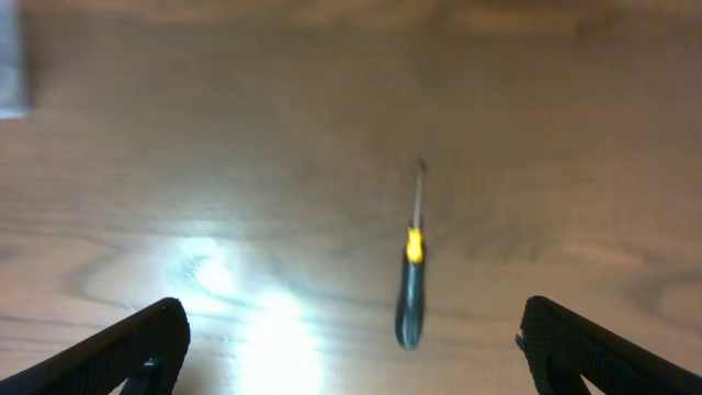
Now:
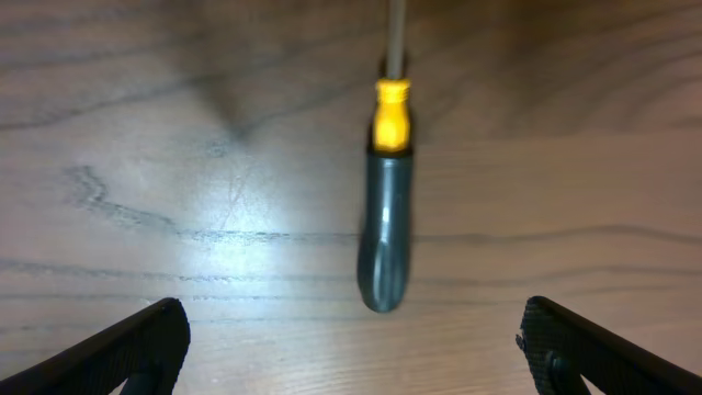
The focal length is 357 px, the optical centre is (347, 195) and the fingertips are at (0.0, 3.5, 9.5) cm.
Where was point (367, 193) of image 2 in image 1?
[402, 281]
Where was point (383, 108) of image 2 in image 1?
[410, 240]
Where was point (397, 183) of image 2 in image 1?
[416, 277]
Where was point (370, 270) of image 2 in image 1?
[401, 322]
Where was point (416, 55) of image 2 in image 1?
[426, 219]
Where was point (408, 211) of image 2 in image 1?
[422, 292]
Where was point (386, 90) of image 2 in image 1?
[412, 232]
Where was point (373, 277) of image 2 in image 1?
[402, 325]
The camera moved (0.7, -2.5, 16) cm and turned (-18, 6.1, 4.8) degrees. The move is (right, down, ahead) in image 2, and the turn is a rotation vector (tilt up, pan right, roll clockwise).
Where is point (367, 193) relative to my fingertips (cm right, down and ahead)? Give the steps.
Same point in image 1: (402, 281)
Lens distortion: small
Without the rotation = (402, 281) rotated by (18, -6.1, -4.8) degrees = (365, 164)
Shift in y = 164 − 193 = -29 px
Pixels from centre = 164 − 195 = -31 px
Depth = (focal length × move down − pixels from centre × move ahead) ÷ shift = (357 × (-2.5) − (-31) × 16) ÷ (-29) = (-892.5 − (-496)) ÷ (-29) = -396.5 ÷ (-29) = 13.7 cm
Right of the camera = (x − centre x) × depth ÷ focal length = (367 − 347) × 13.7 ÷ 357 = 0.8 cm
Down from the camera = (y − centre y) × depth ÷ focal length = (193 − 195) × 13.7 ÷ 357 = -0.1 cm
From the fingertips = (right, down, depth) − fingertips = (0.8, -0.1, 13.7) − (0.0, 3.5, 9.5) = (0.8, -3.6, 4.2) cm
Between the fingers? no
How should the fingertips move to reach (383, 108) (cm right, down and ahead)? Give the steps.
Same point in image 1: (410, 240)
Lens distortion: small, but the point shifts too little to triangulate reliably
Depth by eye ≈ 11.8 cm
Right of the camera = (x − centre x) × depth ÷ focal length = (383 − 347) × 11.8 ÷ 357 = 1.2 cm
Down from the camera = (y − centre y) × depth ÷ focal length = (108 − 195) × 11.8 ÷ 357 = -2.9 cm
From the fingertips = (right, down, depth) − fingertips = (1.2, -2.9, 11.8) − (0.0, 3.5, 9.5) = (1.2, -6.4, 2.3) cm
Between the fingers? no
